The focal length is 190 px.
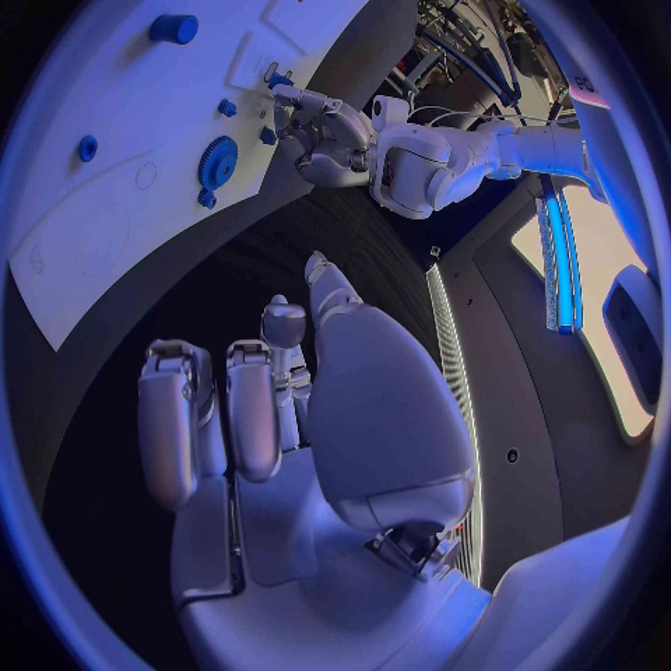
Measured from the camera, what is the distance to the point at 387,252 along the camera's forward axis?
79.60 inches

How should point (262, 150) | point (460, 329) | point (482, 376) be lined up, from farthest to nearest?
point (460, 329) → point (482, 376) → point (262, 150)

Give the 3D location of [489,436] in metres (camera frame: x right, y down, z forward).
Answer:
(1.239, 0.630, 1.075)

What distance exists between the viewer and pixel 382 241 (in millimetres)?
2057

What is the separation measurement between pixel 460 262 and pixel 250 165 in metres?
3.03

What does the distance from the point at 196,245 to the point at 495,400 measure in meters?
1.91

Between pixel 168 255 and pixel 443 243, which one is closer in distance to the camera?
pixel 168 255

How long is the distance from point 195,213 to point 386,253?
2.02 meters

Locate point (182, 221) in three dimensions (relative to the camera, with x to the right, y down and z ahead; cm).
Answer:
(-19.8, -12.2, 19.0)

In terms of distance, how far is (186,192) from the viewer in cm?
16.5

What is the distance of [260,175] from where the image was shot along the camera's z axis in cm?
30.1

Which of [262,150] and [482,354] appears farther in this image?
[482,354]

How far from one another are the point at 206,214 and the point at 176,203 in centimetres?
7.4

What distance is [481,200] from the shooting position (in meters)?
2.22

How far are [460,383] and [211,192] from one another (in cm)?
197.5

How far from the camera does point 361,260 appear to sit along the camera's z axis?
4.735ft

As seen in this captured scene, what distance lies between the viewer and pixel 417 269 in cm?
268.9

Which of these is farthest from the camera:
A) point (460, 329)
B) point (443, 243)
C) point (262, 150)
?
point (443, 243)

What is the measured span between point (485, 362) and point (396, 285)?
1058 mm

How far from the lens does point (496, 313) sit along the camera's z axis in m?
1.51

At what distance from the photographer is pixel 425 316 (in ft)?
6.69

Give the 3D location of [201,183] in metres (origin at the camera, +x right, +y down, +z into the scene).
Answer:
(-0.158, -0.150, 0.172)
